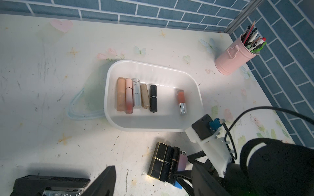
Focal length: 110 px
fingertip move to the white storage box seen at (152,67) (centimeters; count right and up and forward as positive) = (-0.1, +3.9, +24.8)
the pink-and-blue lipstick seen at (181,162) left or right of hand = right
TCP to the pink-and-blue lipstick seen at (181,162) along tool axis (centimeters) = 12.3
